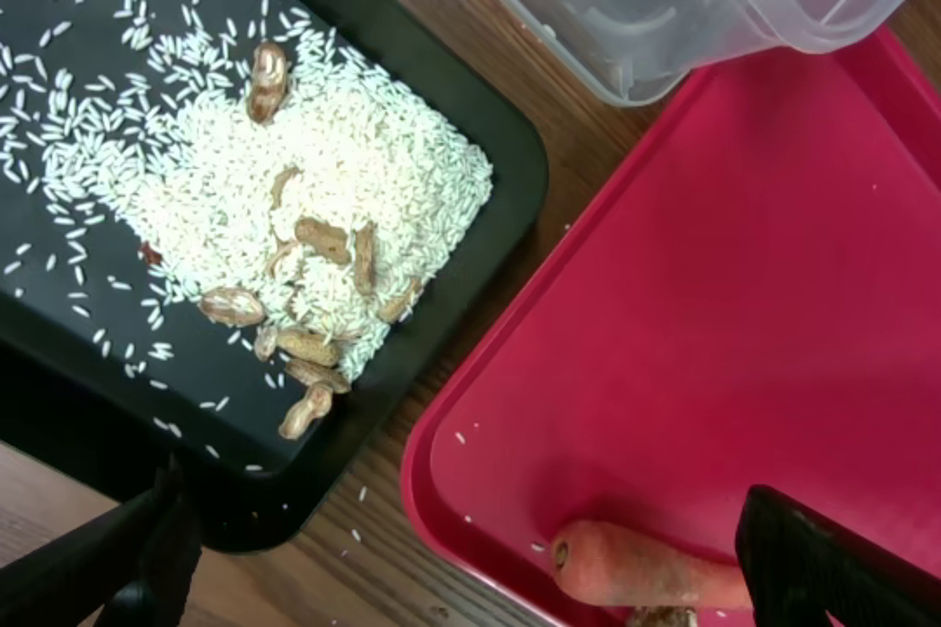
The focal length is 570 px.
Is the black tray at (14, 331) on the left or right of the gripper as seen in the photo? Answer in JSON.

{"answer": "left"}

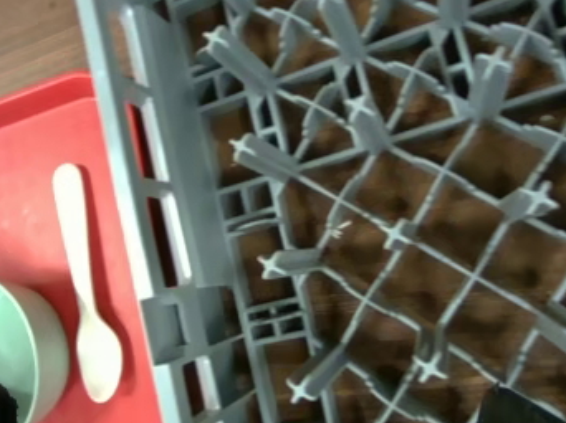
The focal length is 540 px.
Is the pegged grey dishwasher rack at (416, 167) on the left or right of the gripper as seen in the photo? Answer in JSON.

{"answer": "right"}

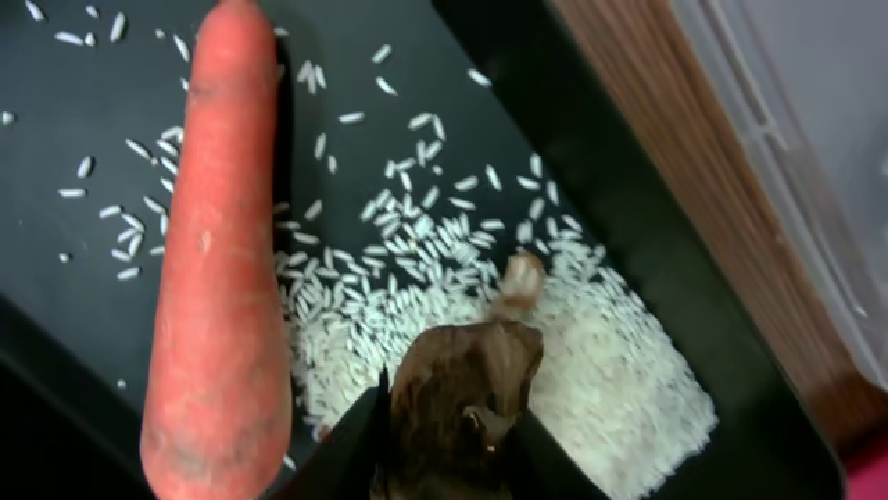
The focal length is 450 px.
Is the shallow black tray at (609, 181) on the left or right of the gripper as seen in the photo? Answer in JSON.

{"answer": "right"}

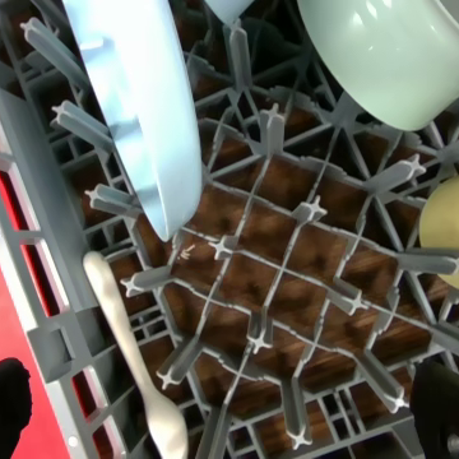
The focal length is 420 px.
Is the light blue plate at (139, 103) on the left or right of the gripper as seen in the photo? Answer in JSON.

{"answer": "left"}

